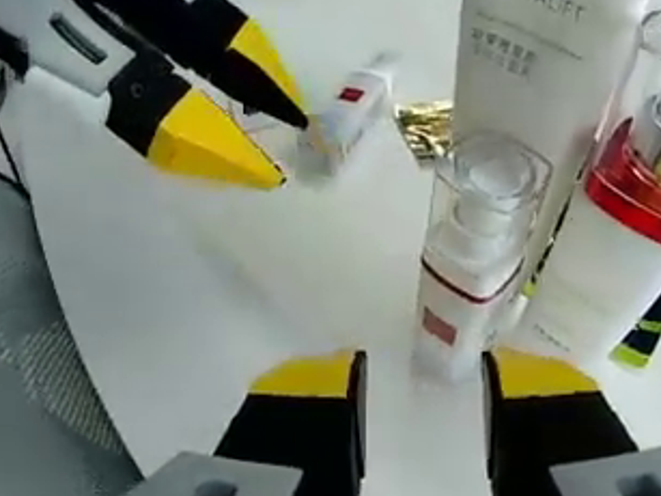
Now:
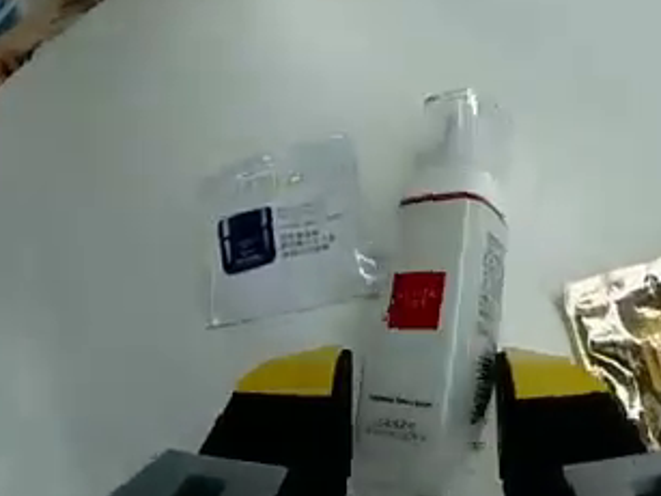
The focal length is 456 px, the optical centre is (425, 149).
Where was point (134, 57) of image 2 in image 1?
hidden
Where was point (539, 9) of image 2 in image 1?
[394, 32]
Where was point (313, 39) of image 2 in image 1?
[282, 43]
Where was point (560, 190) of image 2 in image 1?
[396, 87]
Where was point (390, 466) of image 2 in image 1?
[326, 126]
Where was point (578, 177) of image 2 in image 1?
[404, 83]
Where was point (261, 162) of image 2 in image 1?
hidden
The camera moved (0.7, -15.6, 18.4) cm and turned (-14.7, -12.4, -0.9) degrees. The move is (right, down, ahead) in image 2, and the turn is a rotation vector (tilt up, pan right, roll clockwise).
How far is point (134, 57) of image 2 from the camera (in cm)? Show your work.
Match in image 1: hidden, so can't triangulate
Depth by eye ≈ 22.5 cm
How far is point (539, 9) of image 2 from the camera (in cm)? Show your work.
Match in image 1: (394, 32)
Lens distortion: too large to triangulate
Depth by eye ≈ 21.0 cm
